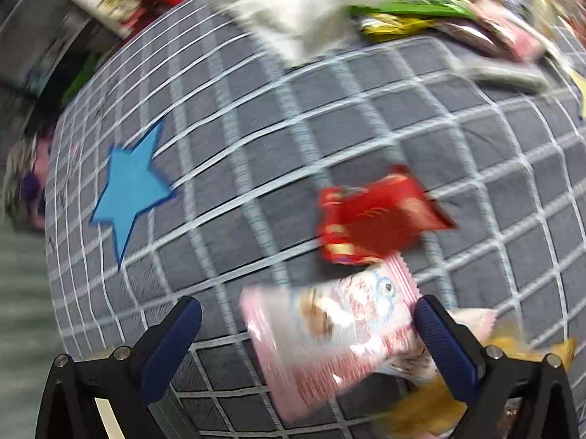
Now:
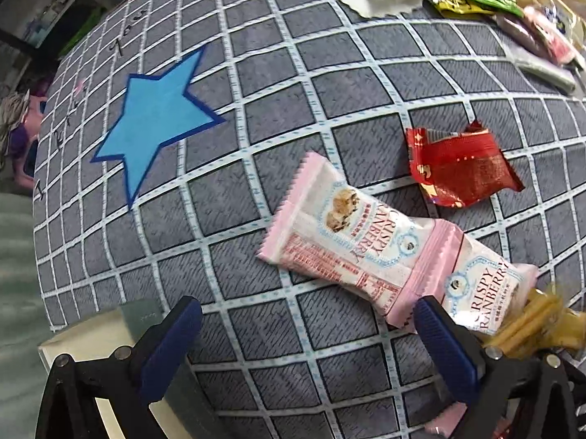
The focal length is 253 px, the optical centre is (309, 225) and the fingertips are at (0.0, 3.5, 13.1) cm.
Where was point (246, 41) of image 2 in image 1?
[196, 109]
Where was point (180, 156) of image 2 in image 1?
[150, 224]
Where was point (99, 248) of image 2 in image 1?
[101, 299]
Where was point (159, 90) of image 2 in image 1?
[131, 164]
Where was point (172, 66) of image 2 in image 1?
[139, 140]
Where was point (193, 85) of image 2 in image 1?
[156, 158]
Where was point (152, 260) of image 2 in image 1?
[140, 309]
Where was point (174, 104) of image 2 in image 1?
[142, 178]
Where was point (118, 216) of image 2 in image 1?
[112, 274]
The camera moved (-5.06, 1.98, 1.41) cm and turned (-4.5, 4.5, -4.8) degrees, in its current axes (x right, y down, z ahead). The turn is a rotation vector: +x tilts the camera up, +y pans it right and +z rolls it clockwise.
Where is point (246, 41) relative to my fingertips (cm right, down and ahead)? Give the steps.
Same point in image 1: (196, 109)
Lens distortion: too large to triangulate
Depth ≈ 13.6 cm
Right of the camera ≈ -4.3 cm
Down from the camera ≈ -12.7 cm
From the fingertips = (right, down, depth) - fingertips = (-4.3, -12.7, 13.6) - (0.0, 3.5, 13.1) = (-4.3, -16.2, 0.5) cm
Between the fingers? no
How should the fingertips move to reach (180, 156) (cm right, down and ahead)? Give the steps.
Same point in image 1: (150, 224)
Lens distortion: too large to triangulate
Depth ≈ 13.6 cm
Right of the camera ≈ -7.9 cm
Down from the camera ≈ -4.2 cm
From the fingertips = (right, down, depth) - fingertips = (-7.9, -4.2, 13.6) - (0.0, 3.5, 13.1) = (-7.9, -7.7, 0.5) cm
Between the fingers? no
